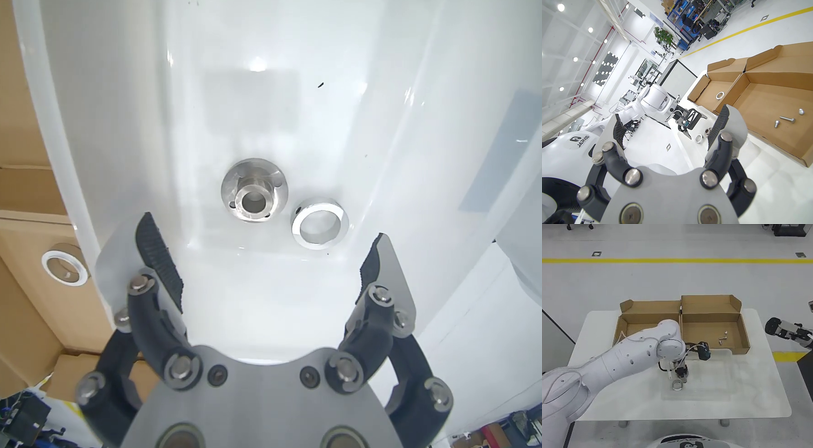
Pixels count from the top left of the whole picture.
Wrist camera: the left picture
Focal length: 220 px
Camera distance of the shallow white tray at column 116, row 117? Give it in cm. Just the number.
14.8
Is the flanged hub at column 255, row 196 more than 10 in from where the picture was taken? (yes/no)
No.
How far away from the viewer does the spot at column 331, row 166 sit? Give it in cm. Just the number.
18.0
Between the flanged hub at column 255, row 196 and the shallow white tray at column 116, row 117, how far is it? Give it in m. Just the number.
0.115
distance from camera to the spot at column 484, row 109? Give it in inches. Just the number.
6.3
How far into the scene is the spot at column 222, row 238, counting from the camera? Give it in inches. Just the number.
8.3
